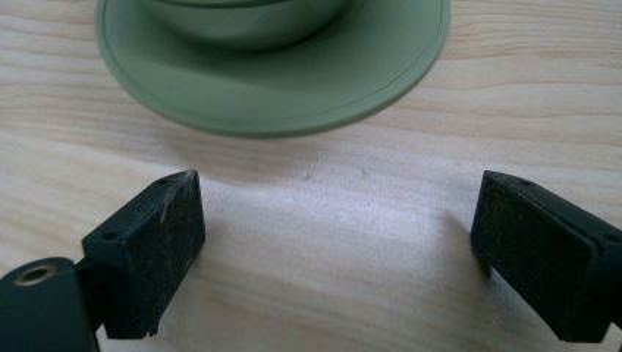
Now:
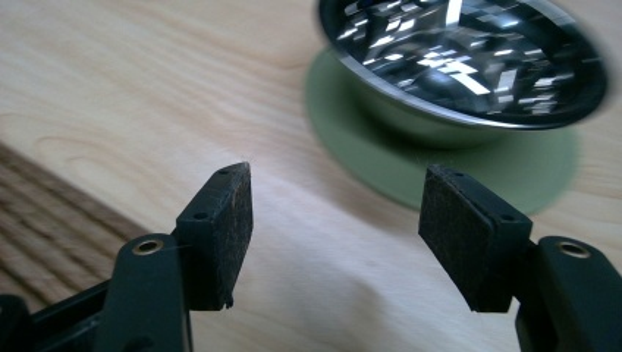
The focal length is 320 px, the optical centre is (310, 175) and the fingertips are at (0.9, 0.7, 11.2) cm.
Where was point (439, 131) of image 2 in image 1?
[257, 22]
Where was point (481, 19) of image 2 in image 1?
out of view
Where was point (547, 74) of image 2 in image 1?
out of view
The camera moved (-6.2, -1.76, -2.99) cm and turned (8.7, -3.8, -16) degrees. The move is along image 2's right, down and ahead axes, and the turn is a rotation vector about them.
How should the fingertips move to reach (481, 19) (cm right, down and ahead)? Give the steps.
Same point in image 1: out of view, so can't triangulate
Estimated depth ≈ 18.9 cm
Right of the camera = (x - centre x) × depth / focal length = (481 - 310) × 18.9 / 320 = 10.1 cm
Down from the camera = (y - centre y) × depth / focal length = (19 - 175) × 18.9 / 320 = -9.2 cm
Offset = (right, down, depth) - fingertips = (10.1, -9.2, 18.9) - (0.9, 0.7, 11.2) = (9.2, -9.9, 7.7) cm
If I closed now, would that point be between the fingertips? no
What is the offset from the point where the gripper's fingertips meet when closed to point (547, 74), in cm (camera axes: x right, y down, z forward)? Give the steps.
Same point in image 1: out of view, so can't triangulate
Estimated depth ≈ 16.5 cm
Right of the camera ≈ 12.4 cm
Down from the camera ≈ -5.3 cm
Offset = (right, down, depth) - fingertips = (12.4, -5.3, 16.5) - (0.9, 0.7, 11.2) = (11.5, -6.0, 5.3) cm
If I closed now, would that point be between the fingertips? no
